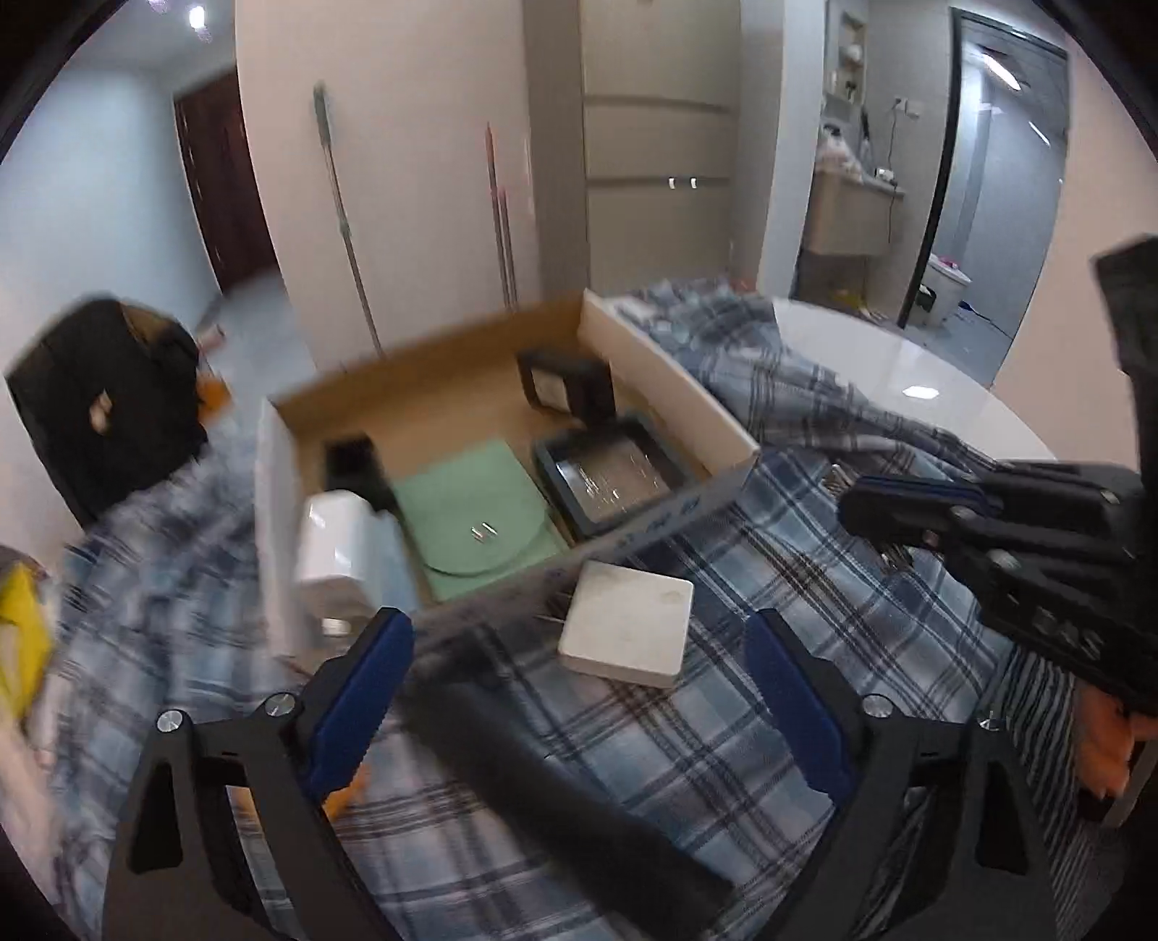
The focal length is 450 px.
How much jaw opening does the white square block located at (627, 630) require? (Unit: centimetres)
approx. 5.0cm

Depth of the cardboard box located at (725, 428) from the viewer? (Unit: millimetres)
approx. 227mm

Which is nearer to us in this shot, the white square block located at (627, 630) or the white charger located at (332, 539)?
the white charger

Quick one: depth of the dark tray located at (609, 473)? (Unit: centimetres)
approx. 24.5cm

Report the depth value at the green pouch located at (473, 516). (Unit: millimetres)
approx. 226mm

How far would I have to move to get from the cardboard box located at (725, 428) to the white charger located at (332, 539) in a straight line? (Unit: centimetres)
approx. 19.4cm

